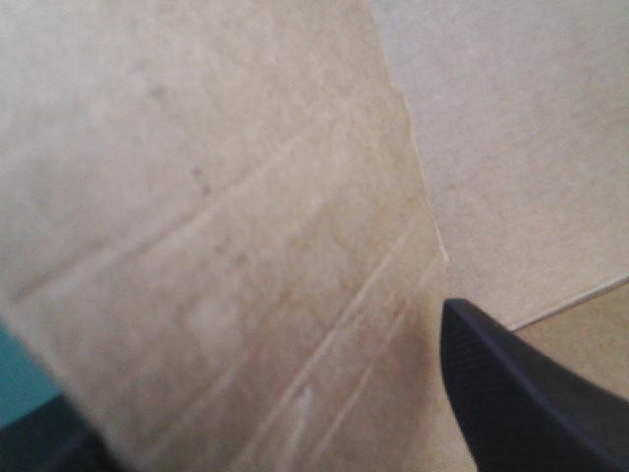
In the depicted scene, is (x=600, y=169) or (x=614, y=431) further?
(x=600, y=169)

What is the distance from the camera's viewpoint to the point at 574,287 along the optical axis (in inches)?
7.38

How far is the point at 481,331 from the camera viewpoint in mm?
96

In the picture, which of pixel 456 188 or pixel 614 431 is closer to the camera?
pixel 614 431

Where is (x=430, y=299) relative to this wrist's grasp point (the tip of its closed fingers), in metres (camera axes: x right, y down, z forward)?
(0.035, -0.005, 0.028)

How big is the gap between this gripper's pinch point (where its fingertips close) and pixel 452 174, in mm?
91

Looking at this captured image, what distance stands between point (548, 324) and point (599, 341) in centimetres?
2.1

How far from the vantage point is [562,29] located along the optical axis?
171mm

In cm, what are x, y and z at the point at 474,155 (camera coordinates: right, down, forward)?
(6.0, -2.1, 17.9)

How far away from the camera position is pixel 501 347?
0.297 feet

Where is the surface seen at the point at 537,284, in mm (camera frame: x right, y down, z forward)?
(87, 28, 187)

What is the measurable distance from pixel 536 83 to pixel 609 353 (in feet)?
0.36

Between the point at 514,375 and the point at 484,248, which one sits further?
the point at 484,248

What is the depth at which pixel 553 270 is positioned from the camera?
0.19 m

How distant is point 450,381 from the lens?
10.5 centimetres

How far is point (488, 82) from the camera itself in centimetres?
17.5

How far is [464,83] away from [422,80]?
0.050 ft

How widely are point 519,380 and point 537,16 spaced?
138mm

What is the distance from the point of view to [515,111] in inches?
6.94

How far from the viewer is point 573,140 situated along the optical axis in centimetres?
17.8

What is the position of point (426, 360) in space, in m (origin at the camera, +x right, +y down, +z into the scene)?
(0.032, 0.041, 0.134)

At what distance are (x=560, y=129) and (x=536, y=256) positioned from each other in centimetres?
4.8

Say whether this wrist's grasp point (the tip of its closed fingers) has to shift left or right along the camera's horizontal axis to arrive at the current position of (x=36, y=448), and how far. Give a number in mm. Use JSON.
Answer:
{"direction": "left", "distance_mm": 38}

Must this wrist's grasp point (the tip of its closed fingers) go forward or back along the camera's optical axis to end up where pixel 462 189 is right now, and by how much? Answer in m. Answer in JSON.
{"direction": "forward", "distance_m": 0.062}

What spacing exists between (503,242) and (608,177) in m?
0.04
